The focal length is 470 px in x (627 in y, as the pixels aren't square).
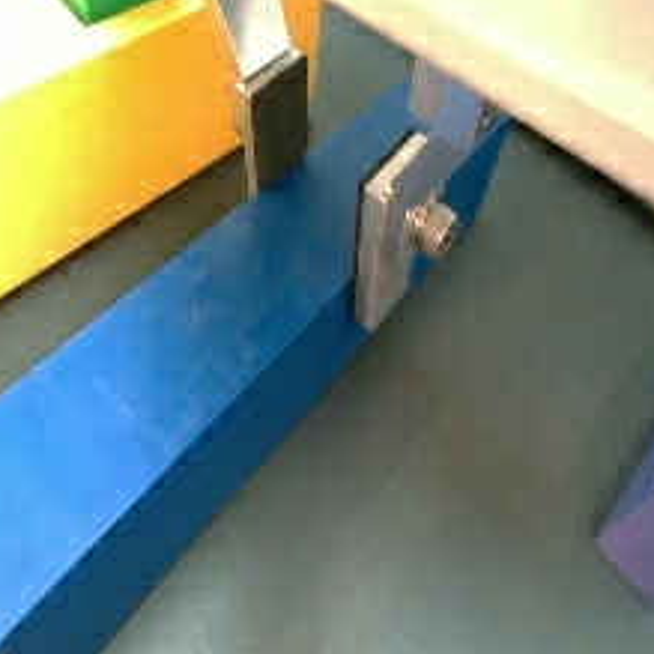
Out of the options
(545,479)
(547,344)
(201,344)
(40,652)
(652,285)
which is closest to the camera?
(40,652)

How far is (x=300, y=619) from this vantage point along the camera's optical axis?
0.123 meters

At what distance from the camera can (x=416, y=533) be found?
0.138 metres

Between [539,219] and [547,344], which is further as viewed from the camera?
[539,219]

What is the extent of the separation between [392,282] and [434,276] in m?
0.066

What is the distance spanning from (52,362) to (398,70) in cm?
21.9

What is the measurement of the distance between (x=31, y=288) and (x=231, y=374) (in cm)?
10.3

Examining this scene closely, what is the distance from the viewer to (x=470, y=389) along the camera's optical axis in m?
0.166

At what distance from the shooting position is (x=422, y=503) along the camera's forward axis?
14.3cm

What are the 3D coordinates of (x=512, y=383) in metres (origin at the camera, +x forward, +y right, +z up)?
(0.169, 0.066, -0.015)

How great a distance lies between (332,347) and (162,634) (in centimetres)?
7.5

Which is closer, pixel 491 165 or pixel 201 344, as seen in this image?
pixel 201 344

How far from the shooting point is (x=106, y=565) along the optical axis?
0.092m

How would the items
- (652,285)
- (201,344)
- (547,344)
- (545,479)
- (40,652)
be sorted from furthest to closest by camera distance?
(652,285), (547,344), (545,479), (201,344), (40,652)

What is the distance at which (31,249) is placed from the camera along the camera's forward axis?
15.6cm

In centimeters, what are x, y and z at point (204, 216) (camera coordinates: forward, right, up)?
(19.0, -5.0, 3.4)

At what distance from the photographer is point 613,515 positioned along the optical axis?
0.144 meters

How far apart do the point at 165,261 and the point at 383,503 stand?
0.105 meters

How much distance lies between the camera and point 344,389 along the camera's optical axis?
159mm

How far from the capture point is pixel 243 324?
0.116 meters

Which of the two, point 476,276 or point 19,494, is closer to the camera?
point 19,494

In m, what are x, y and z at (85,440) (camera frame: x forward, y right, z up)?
(0.096, -0.052, -0.018)

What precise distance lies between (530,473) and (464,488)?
0.076 feet
